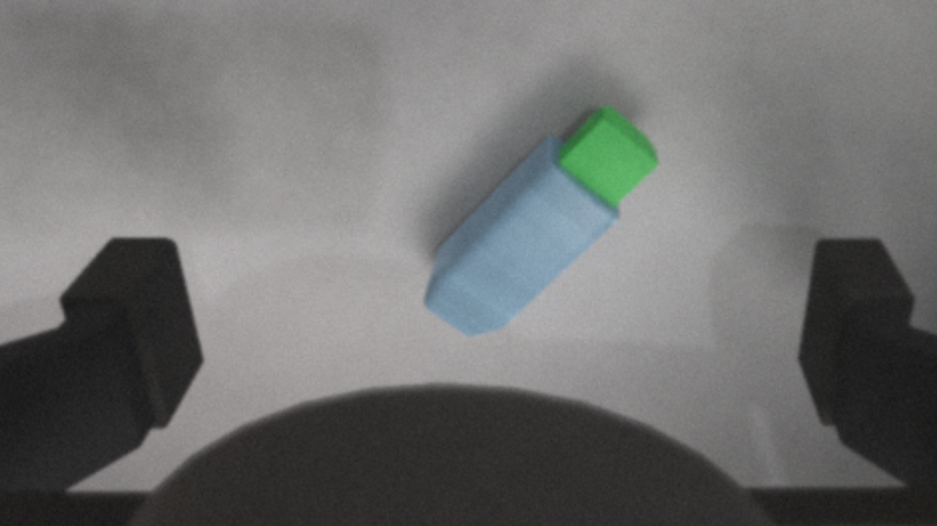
1. How far back from the lens is the plug? Give it in meters.
Judging by eye, the plug is 0.148 m from the camera.
2. I'm aiming for point (x=417, y=98): left or right from here?
Measured against the claw, point (x=417, y=98) lies left.
3. Forward distance along the gripper's axis, fingertips to point (x=417, y=98)? Give it in meters.
The approach-axis offset between the TCP and point (x=417, y=98) is 0.029 m.
4. How much lateral travel brings the tool tip in line with the plug? Give it in meters.
The left-right offset of the plug with respect to the end effector is 0.005 m to the right.
5. wrist cam says up or down from the gripper's centerline for point (x=417, y=98)?
In my own camera frame, to point at point (x=417, y=98) I have to go up.
